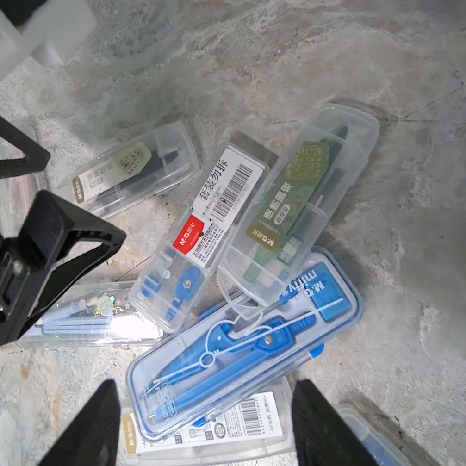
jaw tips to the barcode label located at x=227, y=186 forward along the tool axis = 6 inches
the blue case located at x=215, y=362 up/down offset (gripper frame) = down: 3 inches
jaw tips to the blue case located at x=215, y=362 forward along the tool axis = 3 inches
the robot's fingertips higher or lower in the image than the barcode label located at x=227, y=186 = lower
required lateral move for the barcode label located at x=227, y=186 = right
